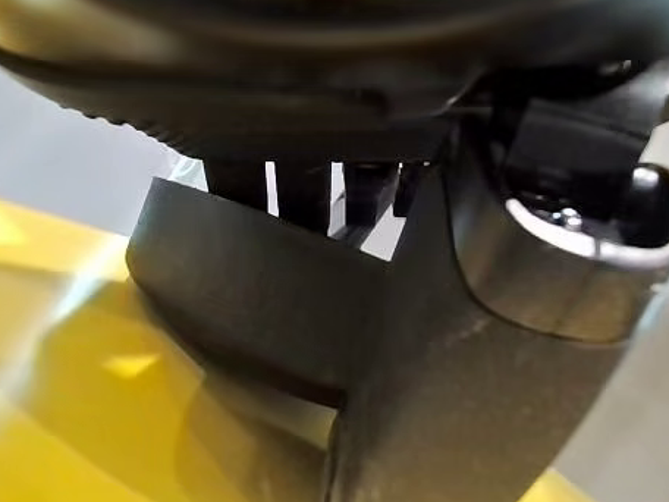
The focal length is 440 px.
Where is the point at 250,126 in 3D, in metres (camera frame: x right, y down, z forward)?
(-0.013, -0.018, 0.066)

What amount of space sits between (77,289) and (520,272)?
0.101m

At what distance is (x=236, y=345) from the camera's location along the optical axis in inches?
3.78

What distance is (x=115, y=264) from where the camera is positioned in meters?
0.121

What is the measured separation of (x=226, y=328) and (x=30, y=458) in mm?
39

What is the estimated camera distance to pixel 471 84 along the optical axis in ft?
0.185

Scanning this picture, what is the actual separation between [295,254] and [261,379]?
28 millimetres

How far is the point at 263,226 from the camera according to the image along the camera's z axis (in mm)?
98

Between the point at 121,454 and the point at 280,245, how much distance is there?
0.157ft

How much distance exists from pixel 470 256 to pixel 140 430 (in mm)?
67

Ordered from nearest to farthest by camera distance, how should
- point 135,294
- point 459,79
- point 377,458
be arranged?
point 459,79
point 377,458
point 135,294

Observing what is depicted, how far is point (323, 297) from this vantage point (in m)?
0.091

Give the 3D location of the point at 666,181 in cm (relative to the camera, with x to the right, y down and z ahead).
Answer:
(4.5, -0.9, 5.9)

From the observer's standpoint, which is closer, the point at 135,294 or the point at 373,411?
the point at 373,411

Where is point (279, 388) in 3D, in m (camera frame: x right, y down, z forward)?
(-0.012, 0.029, 0.096)

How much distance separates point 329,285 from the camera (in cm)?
9.1

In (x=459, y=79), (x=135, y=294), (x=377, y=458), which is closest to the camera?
(x=459, y=79)

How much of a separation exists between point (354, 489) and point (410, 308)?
1.47 inches

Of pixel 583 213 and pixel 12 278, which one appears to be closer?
pixel 583 213

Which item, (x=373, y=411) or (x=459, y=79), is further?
(x=373, y=411)

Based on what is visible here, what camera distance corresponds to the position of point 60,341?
0.095m

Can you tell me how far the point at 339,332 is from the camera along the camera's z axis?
0.293 feet

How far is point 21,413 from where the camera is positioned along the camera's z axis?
3.18 inches
